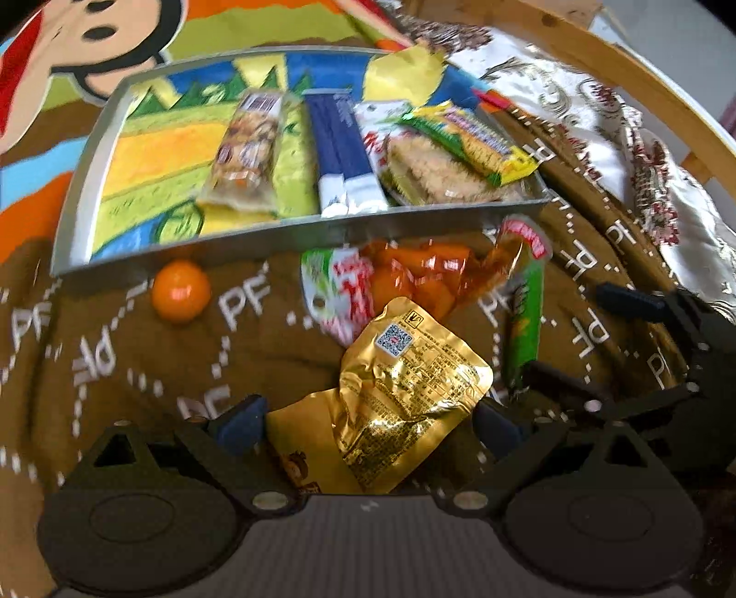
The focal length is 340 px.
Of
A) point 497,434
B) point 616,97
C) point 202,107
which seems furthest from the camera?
point 616,97

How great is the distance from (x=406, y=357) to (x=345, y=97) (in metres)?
0.242

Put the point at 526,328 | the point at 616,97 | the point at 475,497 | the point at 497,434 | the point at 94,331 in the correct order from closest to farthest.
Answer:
the point at 475,497
the point at 497,434
the point at 94,331
the point at 526,328
the point at 616,97

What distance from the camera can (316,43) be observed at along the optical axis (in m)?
0.302

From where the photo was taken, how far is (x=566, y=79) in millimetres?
316

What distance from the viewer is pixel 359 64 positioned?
0.300 m

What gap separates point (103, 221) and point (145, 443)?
203 millimetres

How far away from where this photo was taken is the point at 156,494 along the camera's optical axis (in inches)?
2.03

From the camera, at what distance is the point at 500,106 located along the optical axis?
0.947 feet

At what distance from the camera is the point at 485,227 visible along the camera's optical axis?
0.236m

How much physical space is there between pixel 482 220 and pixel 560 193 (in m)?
0.110

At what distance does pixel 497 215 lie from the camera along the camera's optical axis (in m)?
0.222

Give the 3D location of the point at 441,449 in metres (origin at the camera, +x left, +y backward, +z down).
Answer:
(-0.034, -0.156, 0.063)

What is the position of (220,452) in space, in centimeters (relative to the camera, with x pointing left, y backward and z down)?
(3.7, -7.4, 3.3)

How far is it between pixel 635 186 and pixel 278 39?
426 mm

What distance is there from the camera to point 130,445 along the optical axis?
2.66 inches

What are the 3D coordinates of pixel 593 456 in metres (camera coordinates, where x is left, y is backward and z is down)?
(-0.056, -0.068, 0.034)

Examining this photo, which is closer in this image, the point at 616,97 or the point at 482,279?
the point at 482,279

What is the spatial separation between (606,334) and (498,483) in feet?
0.624

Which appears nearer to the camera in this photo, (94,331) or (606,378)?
(94,331)

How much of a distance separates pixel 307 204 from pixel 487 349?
0.148m

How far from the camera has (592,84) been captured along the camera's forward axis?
0.293 meters

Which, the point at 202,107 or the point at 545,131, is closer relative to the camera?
the point at 202,107
